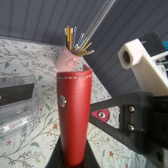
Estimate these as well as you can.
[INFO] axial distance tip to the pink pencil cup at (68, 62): 0.345 m.
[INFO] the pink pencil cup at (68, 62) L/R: Left.
